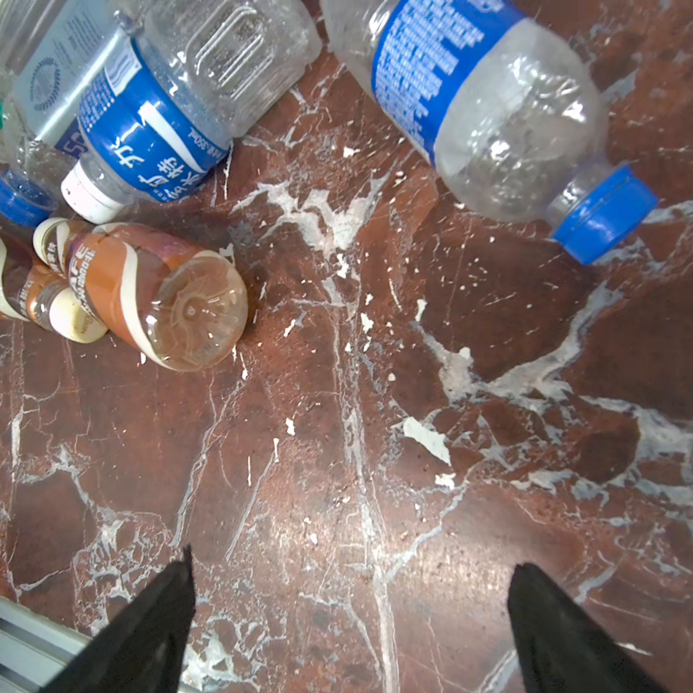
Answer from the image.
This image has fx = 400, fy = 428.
Q: Which side of the white cap at (x=69, y=318) is the midpoint between the white cap at (x=69, y=318) and the blue cap at (x=608, y=216), left or right?
1. left 2. right
A: 2
Q: If the image were mistakenly rotated a full 360 degrees, which side of centre would the blue cap at (x=608, y=216) land on, right or left?
1. left 2. right
A: 2
Q: With a depth crop keeping only points farther than some threshold, which of the white cap at (x=69, y=318) or the blue cap at (x=608, y=216) could be kept while the other is removed?
1. the blue cap 2. the white cap
A: 2
Q: In a camera coordinate system whose z axis points into the scene, would the white cap at (x=69, y=318) sit at a higher z than the blue cap at (x=608, y=216)?
1. yes 2. no
A: 1
